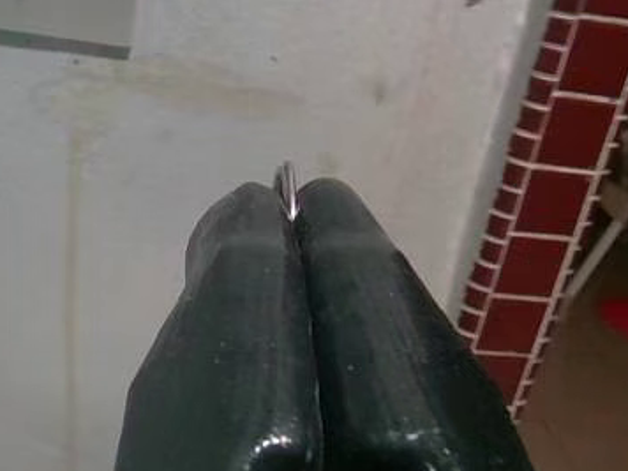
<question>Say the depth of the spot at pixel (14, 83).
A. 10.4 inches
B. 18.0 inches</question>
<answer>B. 18.0 inches</answer>
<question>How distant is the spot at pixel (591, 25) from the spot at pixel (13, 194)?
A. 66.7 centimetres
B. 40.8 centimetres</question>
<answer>B. 40.8 centimetres</answer>
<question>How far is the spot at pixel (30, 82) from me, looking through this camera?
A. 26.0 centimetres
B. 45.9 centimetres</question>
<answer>B. 45.9 centimetres</answer>
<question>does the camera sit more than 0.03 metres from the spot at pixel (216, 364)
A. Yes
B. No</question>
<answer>A. Yes</answer>
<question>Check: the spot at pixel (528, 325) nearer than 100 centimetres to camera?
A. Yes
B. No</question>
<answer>A. Yes</answer>
